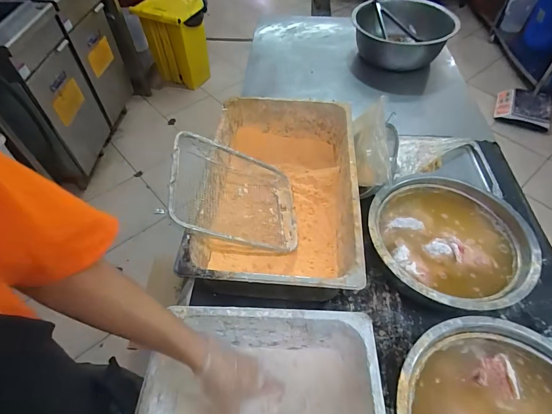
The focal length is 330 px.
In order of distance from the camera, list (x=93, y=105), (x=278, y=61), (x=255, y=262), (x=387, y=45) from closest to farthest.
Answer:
(x=255, y=262)
(x=387, y=45)
(x=278, y=61)
(x=93, y=105)

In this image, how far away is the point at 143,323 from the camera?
0.406 metres

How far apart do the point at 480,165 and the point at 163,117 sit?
6.763 feet

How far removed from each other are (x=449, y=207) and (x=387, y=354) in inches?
13.52

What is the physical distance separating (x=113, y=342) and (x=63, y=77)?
1.534 meters

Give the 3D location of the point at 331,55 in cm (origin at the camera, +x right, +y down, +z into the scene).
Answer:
(21.8, -59.6, 130.1)

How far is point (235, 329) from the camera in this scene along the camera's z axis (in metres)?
0.553

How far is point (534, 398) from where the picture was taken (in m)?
0.504

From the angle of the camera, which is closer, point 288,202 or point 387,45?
point 288,202

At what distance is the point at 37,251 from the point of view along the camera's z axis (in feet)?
1.021

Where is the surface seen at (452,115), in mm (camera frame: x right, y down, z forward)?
(762, -396, 1425)

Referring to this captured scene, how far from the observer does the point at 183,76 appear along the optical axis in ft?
7.950

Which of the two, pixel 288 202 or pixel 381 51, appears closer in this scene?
pixel 288 202

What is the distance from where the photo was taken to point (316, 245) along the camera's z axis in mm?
752

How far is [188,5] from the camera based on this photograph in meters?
2.357

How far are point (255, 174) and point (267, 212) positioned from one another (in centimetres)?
12.7

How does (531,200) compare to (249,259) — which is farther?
(531,200)

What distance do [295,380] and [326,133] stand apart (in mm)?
612

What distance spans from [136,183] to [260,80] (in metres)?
0.980

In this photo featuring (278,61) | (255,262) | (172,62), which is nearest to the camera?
(255,262)

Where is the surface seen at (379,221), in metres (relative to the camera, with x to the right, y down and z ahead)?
(0.223, 0.032, 0.715)

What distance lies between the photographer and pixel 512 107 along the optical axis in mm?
2229

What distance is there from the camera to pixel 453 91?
1494 millimetres
